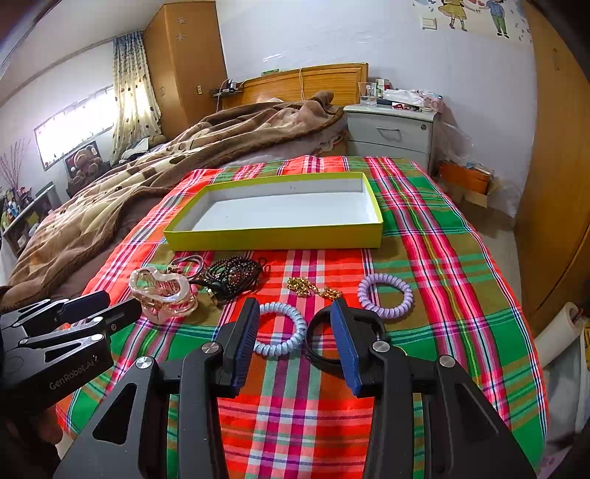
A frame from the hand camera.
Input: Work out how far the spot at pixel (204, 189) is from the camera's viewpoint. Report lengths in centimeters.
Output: The z-distance from the camera to the spot at pixel (204, 189) is 37.5 cm.
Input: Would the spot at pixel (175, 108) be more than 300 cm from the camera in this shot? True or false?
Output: False
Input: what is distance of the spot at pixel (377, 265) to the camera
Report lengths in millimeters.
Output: The spot at pixel (377, 265) lies at roughly 228 mm from the camera.
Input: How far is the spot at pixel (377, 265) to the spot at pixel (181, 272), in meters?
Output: A string stretched from the spot at pixel (377, 265) to the spot at pixel (181, 272) would measure 0.231 m.
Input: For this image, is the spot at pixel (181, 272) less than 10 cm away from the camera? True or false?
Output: False
